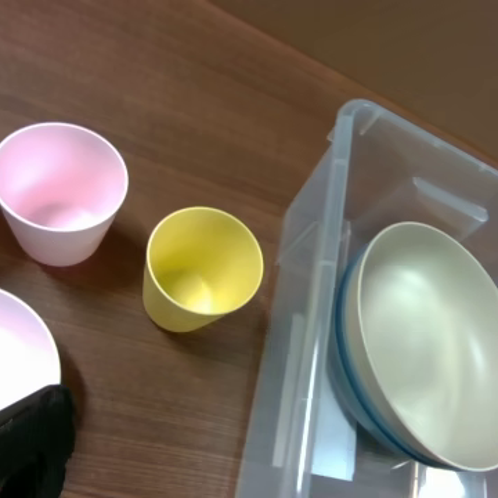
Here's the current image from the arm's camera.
I need the pink cup at [58, 172] at the yellow cup at [202, 277]. Do I move it left or right in the picture? -> right
in the image, relative to the container at [393, 177], is the pink cup at [58, 172] left or right? -> left
To drag the yellow cup at [202, 277] across to the container at [393, 177], does it go up or down in the image? -> up
Does 0.1 m of forward motion undershoot the yellow cup at [202, 277], in terms of where the gripper's fingertips end up? Write 1 for yes and 0 for no. -> 1
